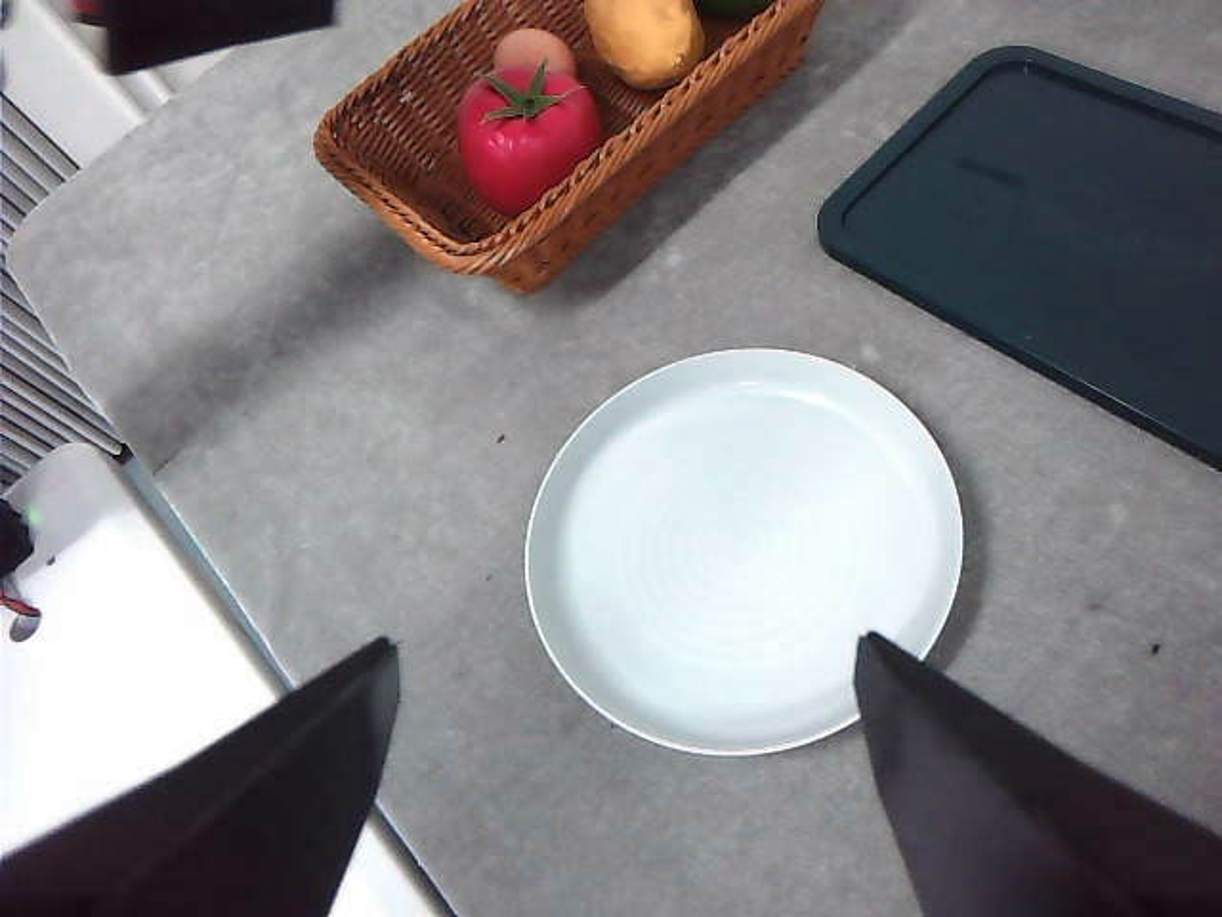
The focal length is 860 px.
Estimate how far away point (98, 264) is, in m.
0.621
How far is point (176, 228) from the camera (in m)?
0.616
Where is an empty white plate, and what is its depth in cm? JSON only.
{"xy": [745, 545], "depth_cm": 37.5}
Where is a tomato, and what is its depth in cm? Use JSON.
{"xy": [529, 134], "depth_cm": 46.8}
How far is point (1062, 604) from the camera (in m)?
0.331
